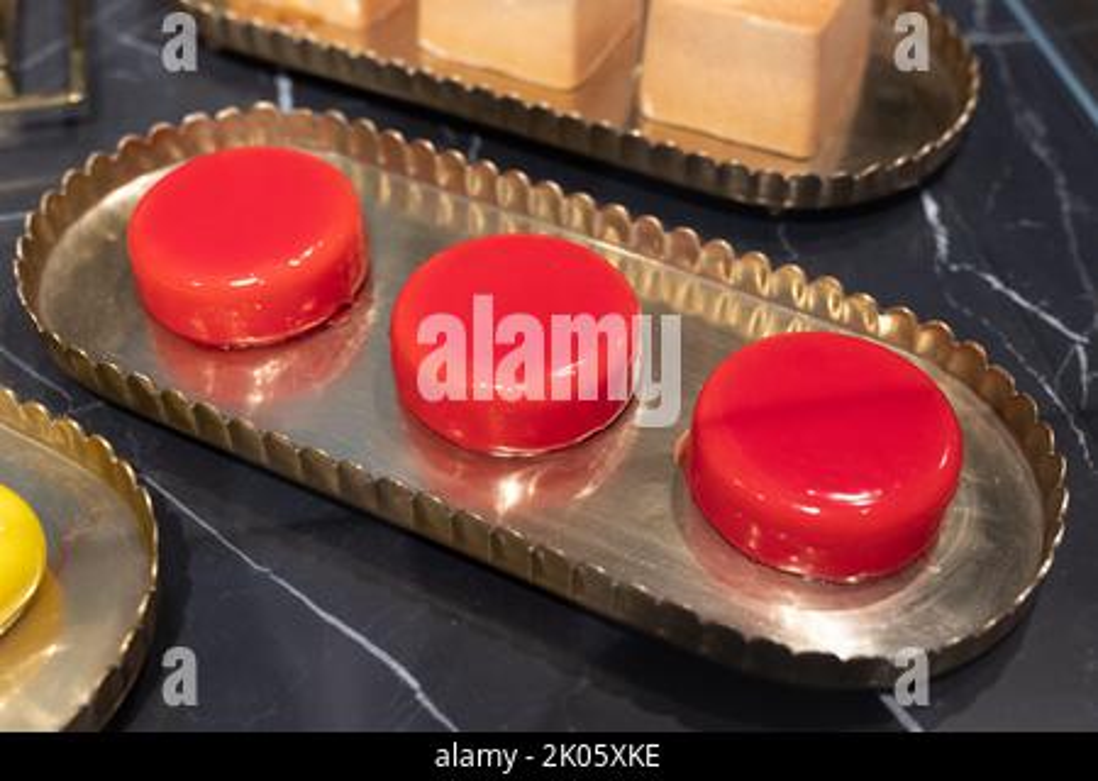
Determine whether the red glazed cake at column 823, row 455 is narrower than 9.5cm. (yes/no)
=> yes
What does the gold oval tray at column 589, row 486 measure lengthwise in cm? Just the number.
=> 30.5
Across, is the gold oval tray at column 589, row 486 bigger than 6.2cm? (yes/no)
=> yes
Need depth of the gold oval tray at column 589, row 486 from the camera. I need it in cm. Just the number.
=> 59.6
